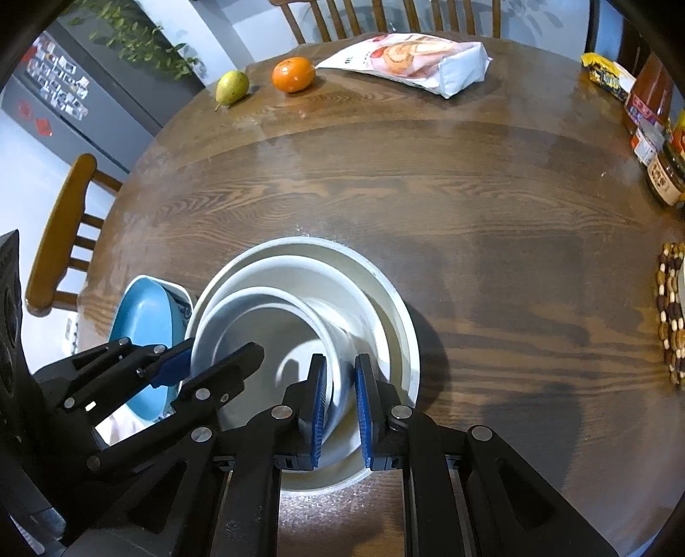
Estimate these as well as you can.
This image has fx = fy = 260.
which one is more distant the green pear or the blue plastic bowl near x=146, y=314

green pear

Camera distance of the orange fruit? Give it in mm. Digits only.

258

